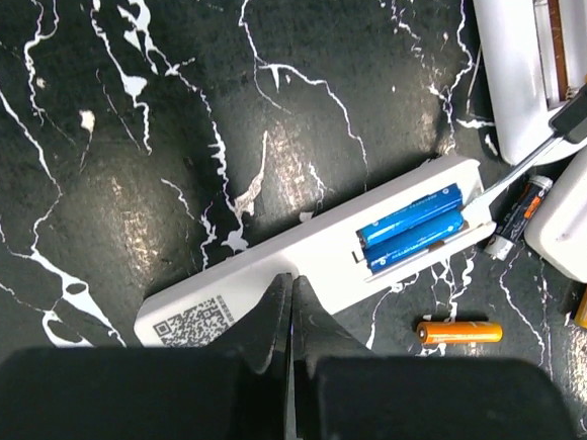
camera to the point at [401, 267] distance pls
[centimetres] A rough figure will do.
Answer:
16
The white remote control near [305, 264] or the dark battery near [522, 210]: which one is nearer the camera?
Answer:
white remote control
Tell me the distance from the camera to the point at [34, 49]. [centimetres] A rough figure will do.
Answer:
13
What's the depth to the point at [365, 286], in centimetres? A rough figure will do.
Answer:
16
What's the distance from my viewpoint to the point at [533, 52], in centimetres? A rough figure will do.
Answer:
15
